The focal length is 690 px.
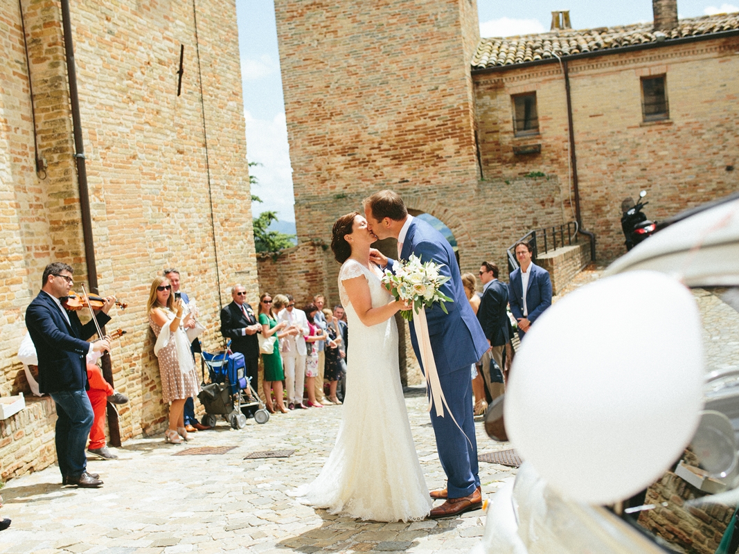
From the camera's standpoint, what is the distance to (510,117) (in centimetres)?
2218

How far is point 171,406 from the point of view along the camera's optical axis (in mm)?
9264

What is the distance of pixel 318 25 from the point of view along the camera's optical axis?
22.0 metres

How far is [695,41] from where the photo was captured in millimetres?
20953

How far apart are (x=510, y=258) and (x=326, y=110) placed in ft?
29.5

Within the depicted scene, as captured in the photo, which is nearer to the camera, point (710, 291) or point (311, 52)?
point (710, 291)

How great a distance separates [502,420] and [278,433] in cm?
729

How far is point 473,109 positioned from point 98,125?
14982mm

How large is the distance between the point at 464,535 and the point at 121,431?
240 inches

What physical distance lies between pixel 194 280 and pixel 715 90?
17378 millimetres

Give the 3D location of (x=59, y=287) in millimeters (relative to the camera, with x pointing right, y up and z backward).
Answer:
(-2884, -100, -6385)

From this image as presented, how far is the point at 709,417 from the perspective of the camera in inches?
73.9

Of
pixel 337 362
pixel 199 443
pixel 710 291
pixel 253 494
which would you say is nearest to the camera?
pixel 710 291

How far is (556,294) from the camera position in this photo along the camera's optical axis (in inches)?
645

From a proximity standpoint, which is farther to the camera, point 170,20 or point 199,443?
point 170,20

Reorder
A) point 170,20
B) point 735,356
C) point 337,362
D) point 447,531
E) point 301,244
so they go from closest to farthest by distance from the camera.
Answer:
point 735,356 → point 447,531 → point 170,20 → point 337,362 → point 301,244

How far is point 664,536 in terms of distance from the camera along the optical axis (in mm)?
1786

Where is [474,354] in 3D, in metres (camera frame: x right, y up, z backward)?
(0.74, -0.55, -4.91)

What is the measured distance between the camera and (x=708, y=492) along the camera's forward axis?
1900 mm

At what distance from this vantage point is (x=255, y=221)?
42.7 meters

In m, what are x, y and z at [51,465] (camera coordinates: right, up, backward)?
(-3.54, -2.10, -7.63)

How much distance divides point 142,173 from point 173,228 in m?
1.09

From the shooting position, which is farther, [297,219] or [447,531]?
[297,219]
